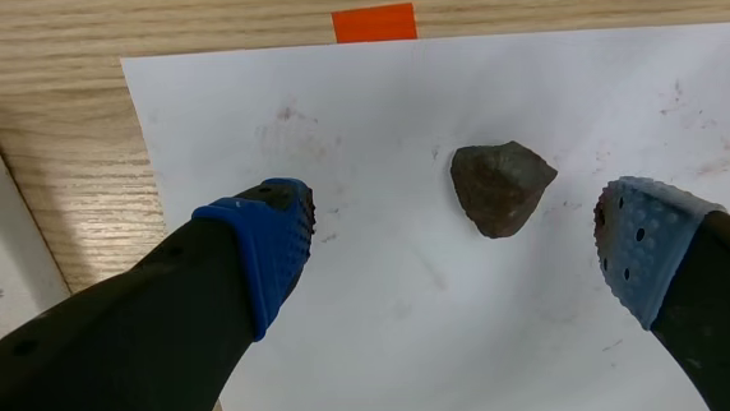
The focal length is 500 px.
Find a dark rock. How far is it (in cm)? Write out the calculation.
Pixel: (502, 186)
Endpoints: (453, 157), (534, 210)
Size in the image = sqrt((534 - 453)^2 + (210 - 157)^2) = 97 px
True size: about 2.5 cm
Depth = focal length * true size / size in the image = 500 * 2.5 / 97 = 12.9 cm
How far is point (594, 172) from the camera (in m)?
0.137
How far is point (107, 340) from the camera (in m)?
0.068
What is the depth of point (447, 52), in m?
0.125
